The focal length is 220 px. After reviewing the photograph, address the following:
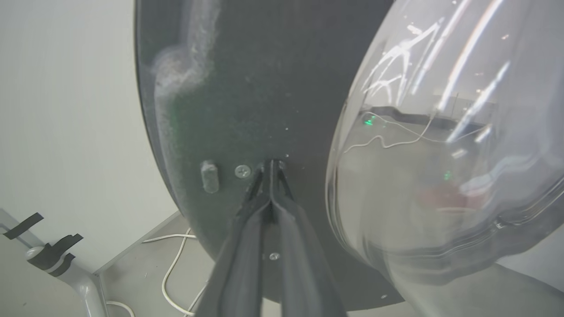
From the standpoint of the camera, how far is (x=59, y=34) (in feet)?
1.440

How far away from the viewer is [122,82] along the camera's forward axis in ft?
1.829

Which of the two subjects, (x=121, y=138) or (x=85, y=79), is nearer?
(x=85, y=79)

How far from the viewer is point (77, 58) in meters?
0.476

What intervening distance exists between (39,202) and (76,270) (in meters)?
0.251

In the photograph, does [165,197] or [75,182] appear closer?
[75,182]

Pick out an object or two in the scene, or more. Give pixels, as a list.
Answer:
- glass bowl (440, 154)

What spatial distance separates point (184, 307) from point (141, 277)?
220 millimetres

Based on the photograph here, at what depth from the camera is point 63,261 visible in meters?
0.587

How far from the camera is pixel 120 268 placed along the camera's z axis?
74.0cm

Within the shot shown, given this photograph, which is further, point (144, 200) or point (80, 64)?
point (144, 200)

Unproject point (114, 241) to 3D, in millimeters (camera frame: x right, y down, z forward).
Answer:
(-538, 294, 690)

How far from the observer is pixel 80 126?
0.529 m

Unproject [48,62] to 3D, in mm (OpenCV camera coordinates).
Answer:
(-504, -197, 444)

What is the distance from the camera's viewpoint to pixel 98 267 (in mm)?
677

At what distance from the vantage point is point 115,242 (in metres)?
0.692

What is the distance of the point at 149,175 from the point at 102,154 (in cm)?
15.0

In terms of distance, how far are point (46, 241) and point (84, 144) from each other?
0.960 ft
